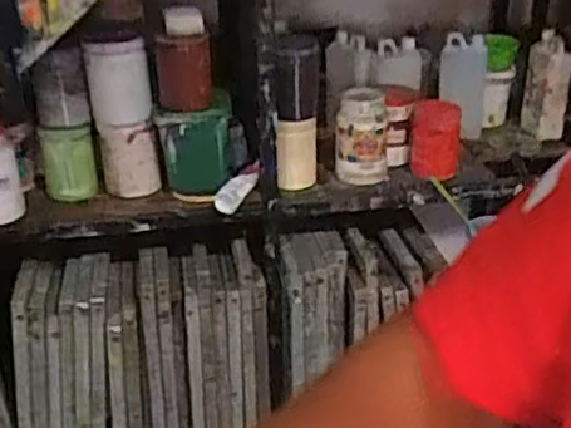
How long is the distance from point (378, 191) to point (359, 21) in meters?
0.561

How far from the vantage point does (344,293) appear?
4.933ft

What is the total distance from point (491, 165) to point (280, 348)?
1.839 feet

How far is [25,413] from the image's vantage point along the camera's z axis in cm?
147.3

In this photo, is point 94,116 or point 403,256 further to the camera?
point 403,256

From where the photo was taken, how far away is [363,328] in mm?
1462

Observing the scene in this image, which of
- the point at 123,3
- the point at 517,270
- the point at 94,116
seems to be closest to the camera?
the point at 517,270

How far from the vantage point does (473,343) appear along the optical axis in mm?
355

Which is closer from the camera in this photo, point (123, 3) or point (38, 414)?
point (123, 3)

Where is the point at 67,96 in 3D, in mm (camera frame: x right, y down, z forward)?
(-350, -189, 1330)

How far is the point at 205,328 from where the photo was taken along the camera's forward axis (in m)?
1.512

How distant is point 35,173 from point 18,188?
48 mm

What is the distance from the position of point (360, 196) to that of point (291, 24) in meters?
0.370

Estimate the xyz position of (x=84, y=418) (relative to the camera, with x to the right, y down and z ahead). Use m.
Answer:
(-0.370, 0.379, 1.492)

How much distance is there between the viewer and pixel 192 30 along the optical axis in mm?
1312

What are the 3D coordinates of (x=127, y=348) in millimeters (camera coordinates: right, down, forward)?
(-285, 244, 1462)

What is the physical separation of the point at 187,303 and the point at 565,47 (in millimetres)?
893

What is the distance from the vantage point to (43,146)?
4.578 feet

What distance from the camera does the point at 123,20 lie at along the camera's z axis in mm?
1243

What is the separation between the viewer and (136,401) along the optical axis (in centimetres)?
151.7

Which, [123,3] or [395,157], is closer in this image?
[123,3]

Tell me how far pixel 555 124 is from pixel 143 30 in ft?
2.786

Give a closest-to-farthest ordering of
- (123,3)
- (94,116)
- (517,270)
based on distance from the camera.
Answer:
(517,270) → (123,3) → (94,116)
